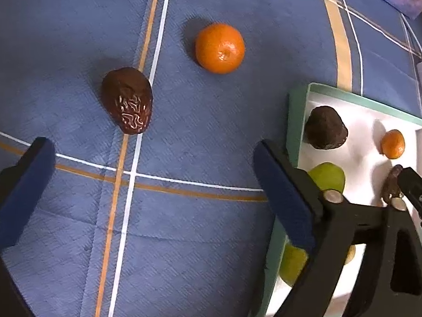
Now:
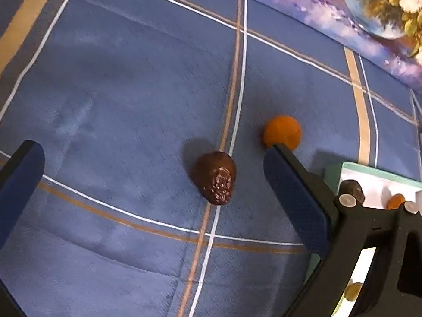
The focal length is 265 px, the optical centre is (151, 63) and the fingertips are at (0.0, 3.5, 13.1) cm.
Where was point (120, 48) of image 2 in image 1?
out of view
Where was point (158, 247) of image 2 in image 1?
[67, 186]
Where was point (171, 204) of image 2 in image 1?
[79, 135]
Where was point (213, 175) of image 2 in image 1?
[116, 94]
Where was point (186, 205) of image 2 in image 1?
[98, 136]
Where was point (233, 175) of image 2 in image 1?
[148, 96]
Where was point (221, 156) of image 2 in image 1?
[127, 72]
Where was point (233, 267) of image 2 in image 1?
[165, 216]
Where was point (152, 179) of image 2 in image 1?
[56, 106]
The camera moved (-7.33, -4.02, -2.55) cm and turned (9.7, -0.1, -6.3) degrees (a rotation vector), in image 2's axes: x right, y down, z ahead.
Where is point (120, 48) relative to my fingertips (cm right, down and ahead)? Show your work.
In image 1: out of view, so can't triangulate
Depth ≈ 25.4 cm
Right of the camera = (x - centre x) * depth / focal length = (120 - 151) * 25.4 / 265 = -3.0 cm
Down from the camera = (y - centre y) * depth / focal length = (48 - 63) * 25.4 / 265 = -1.4 cm
From the fingertips = (right, down, depth) - fingertips = (-3.0, -1.4, 25.4) - (0.0, 3.5, 13.1) = (-3.0, -4.9, 12.3) cm
Between the fingers? no
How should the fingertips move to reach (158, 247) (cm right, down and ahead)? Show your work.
In image 1: (67, 186)
Lens distortion: too large to triangulate
Depth ≈ 17.2 cm
Right of the camera ≈ 0.6 cm
Down from the camera ≈ 14.4 cm
From the fingertips = (right, down, depth) - fingertips = (0.6, 14.4, 17.2) - (0.0, 3.5, 13.1) = (0.6, 10.9, 4.1) cm
Between the fingers? no
